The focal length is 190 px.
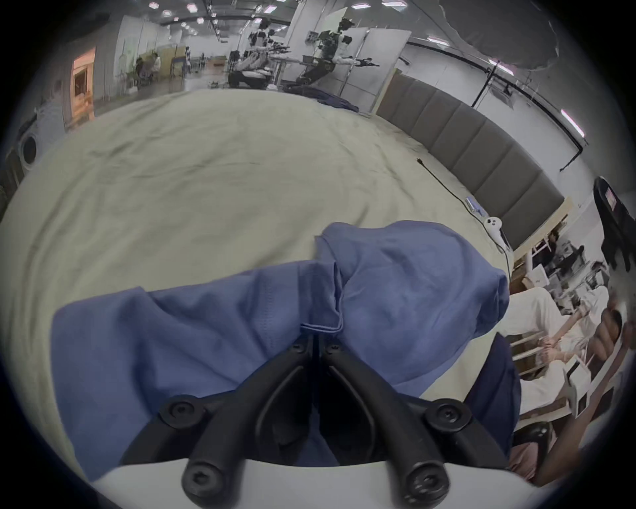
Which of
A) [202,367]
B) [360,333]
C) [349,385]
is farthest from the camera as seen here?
[360,333]

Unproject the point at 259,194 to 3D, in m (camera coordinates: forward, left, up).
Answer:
(0.193, 0.064, 0.067)

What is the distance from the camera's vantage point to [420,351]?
0.441ft

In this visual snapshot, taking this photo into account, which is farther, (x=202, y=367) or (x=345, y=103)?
(x=345, y=103)

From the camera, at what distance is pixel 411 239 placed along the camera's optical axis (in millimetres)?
192

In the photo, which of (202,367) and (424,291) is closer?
(202,367)

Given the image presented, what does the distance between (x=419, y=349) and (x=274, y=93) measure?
0.990 metres

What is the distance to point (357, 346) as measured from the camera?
0.129m

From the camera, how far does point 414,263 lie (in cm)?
17.2

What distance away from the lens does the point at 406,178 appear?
14.94 inches

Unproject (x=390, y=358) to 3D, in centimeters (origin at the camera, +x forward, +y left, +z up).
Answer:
(13.2, -5.9, -8.4)

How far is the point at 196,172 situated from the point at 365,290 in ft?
0.759

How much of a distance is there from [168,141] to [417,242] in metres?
0.401

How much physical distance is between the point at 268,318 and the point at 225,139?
0.295m

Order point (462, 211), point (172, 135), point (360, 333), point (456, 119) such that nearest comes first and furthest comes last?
point (360, 333) < point (172, 135) < point (462, 211) < point (456, 119)

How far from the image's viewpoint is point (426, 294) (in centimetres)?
16.0

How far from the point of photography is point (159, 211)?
0.455 ft

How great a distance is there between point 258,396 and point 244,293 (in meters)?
0.075

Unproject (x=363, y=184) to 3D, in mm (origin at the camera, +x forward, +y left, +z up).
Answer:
(283, -74, 114)

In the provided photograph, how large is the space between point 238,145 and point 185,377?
30.3 centimetres

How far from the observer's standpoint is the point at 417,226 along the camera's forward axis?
0.215 meters

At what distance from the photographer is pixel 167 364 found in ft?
0.290

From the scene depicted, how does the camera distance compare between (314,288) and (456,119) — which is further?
(456,119)
